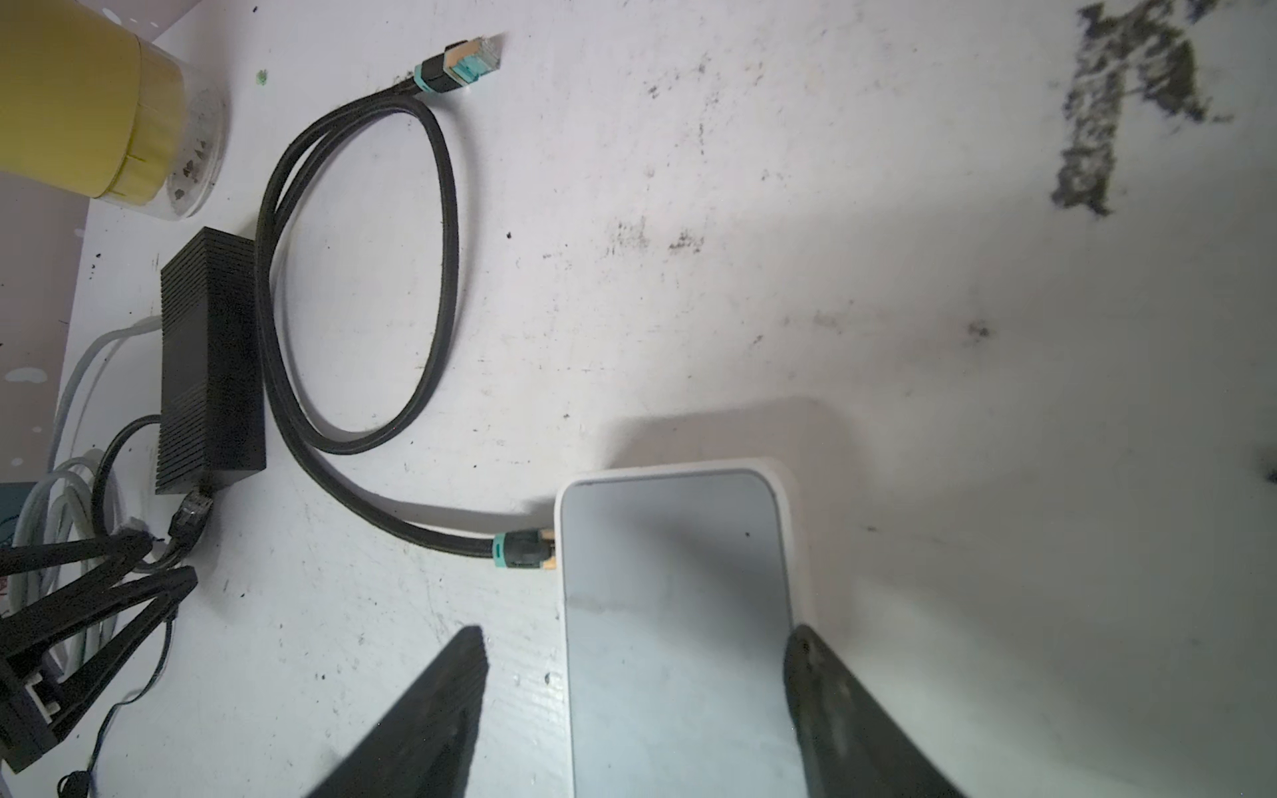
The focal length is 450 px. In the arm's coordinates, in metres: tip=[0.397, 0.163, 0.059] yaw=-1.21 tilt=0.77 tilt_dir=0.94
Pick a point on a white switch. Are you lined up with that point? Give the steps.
White switch: pixel (677, 587)
Going straight down, the gripper lands at: (677, 616)
Offset right in the image ≈ 0.000 m
Offset up in the image ≈ 0.006 m
Image right, in the arm's axes = (cos(yaw), sin(yaw)) = (cos(-1.21), sin(-1.21)) = (0.353, -0.936)
Image up, in the arm's axes = (-sin(yaw), cos(yaw)) = (0.936, 0.353)
Move = offset right × image right + offset up × image up = 0.000 × (0.353, -0.936) + 0.006 × (0.936, 0.353) = (0.006, 0.002) m
New position = tip + move = (0.397, 0.163) + (0.006, 0.002) = (0.403, 0.165) m
Distance to move = √(0.006² + 0.002²) = 0.006 m
Lined up (within 0.02 m)? 0.006 < 0.02, so yes
